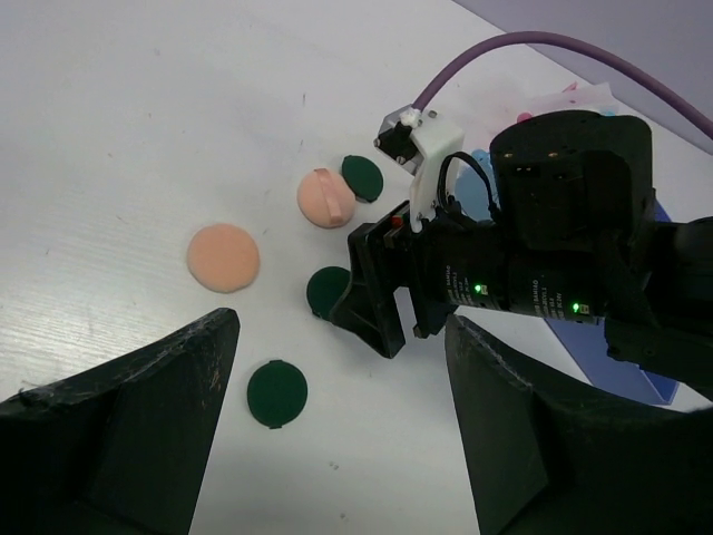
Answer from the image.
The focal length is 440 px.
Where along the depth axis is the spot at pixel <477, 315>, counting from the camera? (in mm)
I'd say 480 mm.
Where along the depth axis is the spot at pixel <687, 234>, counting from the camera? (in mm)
I'd say 225 mm.
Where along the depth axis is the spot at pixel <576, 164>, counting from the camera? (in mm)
I'd say 198 mm.
